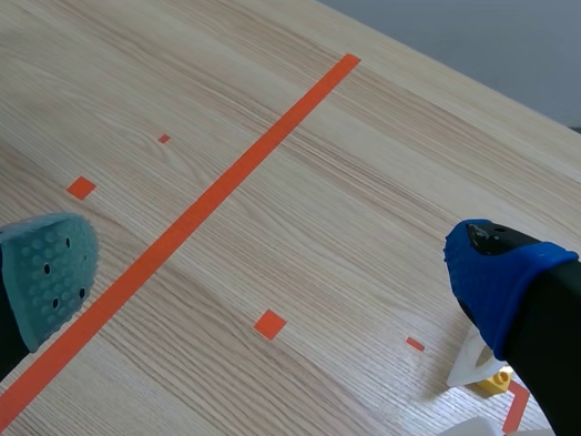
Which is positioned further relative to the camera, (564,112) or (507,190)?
(564,112)

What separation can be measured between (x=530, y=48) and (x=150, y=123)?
42.05 inches

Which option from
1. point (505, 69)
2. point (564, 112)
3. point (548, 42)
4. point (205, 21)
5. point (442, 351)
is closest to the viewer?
point (442, 351)

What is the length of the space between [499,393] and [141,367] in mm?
281

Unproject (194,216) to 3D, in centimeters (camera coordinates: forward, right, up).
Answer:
(39.9, -8.7, 0.1)

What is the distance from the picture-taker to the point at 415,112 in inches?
19.09

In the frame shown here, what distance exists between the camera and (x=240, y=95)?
47.7cm

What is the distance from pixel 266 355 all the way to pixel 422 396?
0.127m

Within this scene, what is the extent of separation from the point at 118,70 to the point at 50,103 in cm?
7.8

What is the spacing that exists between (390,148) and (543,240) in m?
0.177

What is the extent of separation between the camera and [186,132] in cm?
44.6

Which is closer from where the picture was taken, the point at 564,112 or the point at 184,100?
the point at 184,100

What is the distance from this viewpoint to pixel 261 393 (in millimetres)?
328

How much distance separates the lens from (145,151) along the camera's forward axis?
431mm

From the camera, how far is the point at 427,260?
15.51 inches

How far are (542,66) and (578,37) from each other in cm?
10.7

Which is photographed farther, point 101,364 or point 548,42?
point 548,42

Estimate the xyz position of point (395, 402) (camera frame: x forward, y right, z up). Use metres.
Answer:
(0.331, 0.081, -0.143)

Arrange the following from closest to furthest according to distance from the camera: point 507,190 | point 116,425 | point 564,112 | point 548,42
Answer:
1. point 116,425
2. point 507,190
3. point 548,42
4. point 564,112

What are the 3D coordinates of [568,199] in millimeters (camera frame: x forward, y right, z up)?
(439, 292, 20)

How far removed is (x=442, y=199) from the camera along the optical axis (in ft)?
1.406

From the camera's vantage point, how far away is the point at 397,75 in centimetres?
51.3

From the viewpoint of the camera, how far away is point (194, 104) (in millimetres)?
465
